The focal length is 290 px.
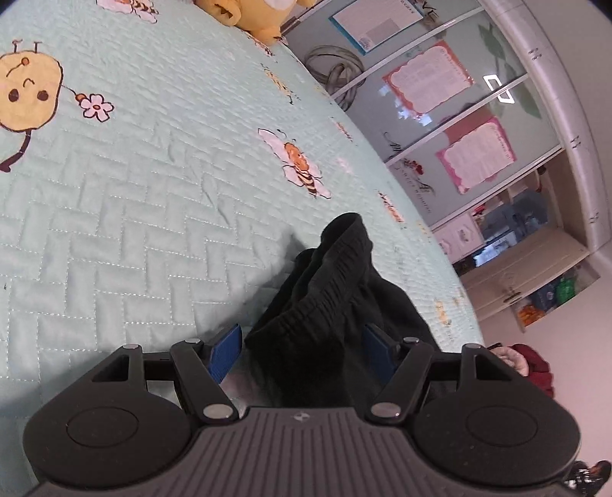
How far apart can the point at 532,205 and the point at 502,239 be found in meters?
0.599

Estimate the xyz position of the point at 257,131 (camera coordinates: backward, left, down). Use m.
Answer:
(-0.337, 0.056, -0.165)

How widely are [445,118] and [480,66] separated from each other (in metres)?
0.572

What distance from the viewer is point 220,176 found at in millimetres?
229

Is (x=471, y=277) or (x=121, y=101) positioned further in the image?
(x=471, y=277)

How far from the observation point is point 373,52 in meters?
1.632

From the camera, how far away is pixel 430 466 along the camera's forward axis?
0.042 m

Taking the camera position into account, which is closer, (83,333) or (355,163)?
(83,333)

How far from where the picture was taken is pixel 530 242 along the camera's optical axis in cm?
257.3

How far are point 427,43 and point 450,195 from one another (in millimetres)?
1256

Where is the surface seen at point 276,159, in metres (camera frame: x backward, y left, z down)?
(-0.338, 0.031, -0.125)

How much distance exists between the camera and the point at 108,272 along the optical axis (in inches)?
4.65

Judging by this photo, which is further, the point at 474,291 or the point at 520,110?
the point at 474,291

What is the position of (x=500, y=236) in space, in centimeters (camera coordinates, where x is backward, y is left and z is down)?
(-279.1, -240.0, -27.8)

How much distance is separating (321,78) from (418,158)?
97.1cm

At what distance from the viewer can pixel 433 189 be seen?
6.826ft

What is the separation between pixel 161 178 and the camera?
17.6 cm

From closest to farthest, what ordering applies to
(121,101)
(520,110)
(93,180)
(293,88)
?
(93,180)
(121,101)
(293,88)
(520,110)

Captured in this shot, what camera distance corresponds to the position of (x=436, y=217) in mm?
2193

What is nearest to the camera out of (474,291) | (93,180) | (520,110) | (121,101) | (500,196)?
(93,180)

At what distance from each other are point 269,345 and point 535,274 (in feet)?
10.361

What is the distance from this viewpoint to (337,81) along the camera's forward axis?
1.819m
